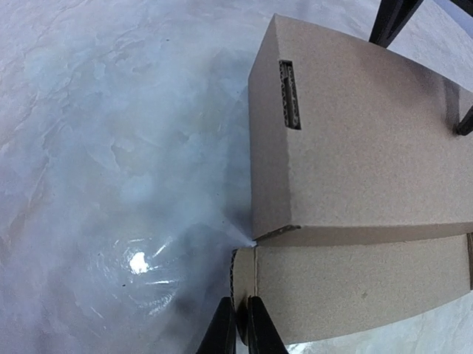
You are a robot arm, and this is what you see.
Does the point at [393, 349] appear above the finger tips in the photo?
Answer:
No.
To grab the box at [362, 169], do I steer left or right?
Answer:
Right.
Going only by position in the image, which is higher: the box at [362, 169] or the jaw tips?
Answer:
The box at [362, 169].
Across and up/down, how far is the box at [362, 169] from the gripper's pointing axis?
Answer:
Right by 0.040 m, then up by 0.055 m.
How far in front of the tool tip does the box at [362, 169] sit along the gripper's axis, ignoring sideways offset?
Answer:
0.009 m.
